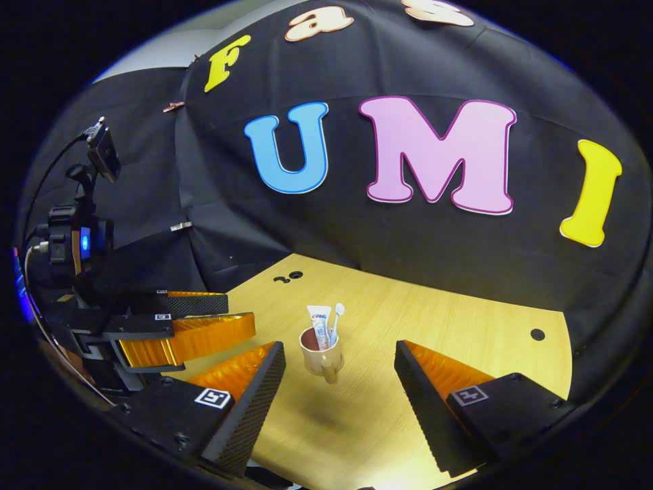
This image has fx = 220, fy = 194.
- Tell me the distance from the viewpoint to the point at x=405, y=211. Use centimeters. No need to be exact.
- roughly 52 centimetres
- Work out whether the point at x=400, y=101 or the point at x=234, y=162 is the more distant one.
- the point at x=234, y=162
- Is it the point at x=220, y=156 or the point at x=381, y=410 that's farther from the camera?
- the point at x=220, y=156
- depth from camera for the point at x=240, y=180
Use centimeters. No need to be exact.
- roughly 76 centimetres
- I need the actual distance from the point at x=432, y=301 to the point at x=405, y=211, not the on-screen one. Use centimeters. No need to be exact.
- roughly 31 centimetres
- Report the depth value at the point at x=432, y=301. Use centimeters. No need to be exact.
- roughly 57 centimetres
